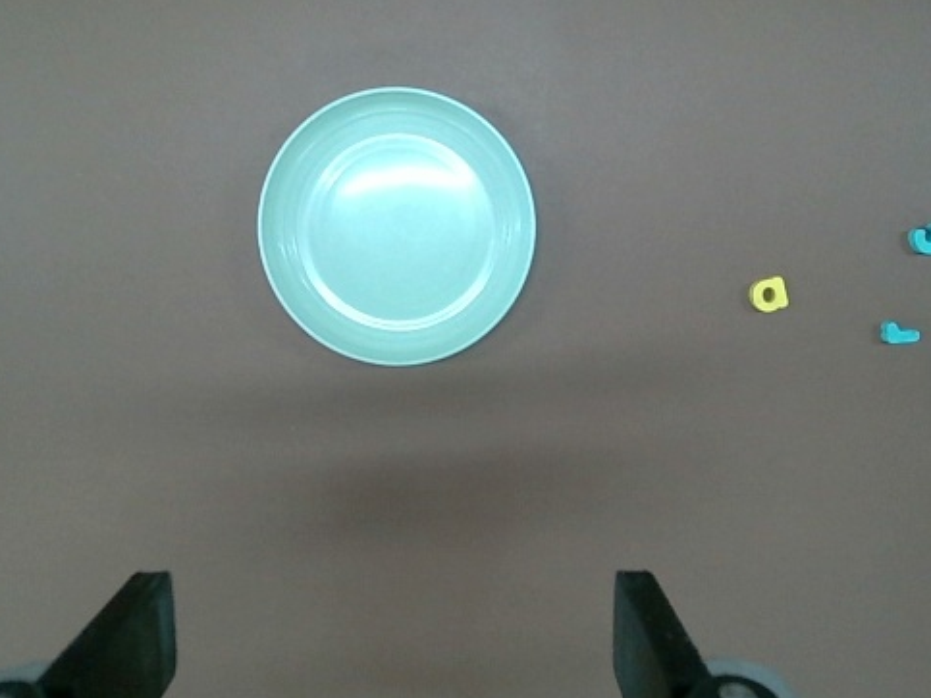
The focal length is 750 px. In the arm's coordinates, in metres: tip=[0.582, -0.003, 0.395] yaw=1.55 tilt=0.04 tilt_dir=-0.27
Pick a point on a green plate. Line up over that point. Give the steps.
Green plate: at (396, 214)
Where the gripper would land: (435, 322)
Offset right in the picture: about -0.029 m
Offset up in the picture: about 0.079 m
Picture right, in the arm's axes = (cos(yaw), sin(yaw)) = (cos(1.55), sin(1.55)) = (0.021, 1.000)
Picture up, in the arm's axes = (-sin(yaw), cos(yaw)) = (-1.000, 0.021)
Move = offset right * picture right + offset up * picture up = -0.029 * (0.021, 1.000) + 0.079 * (-1.000, 0.021) = (-0.080, -0.027) m
Goal = tip + move = (0.582, -0.003) + (-0.080, -0.027) = (0.502, -0.030) m
Length of the move = sqrt((-0.080)^2 + (-0.027)^2) = 0.084 m
Lined up before moving (within 0.02 m)? 0.084 >= 0.02, so no
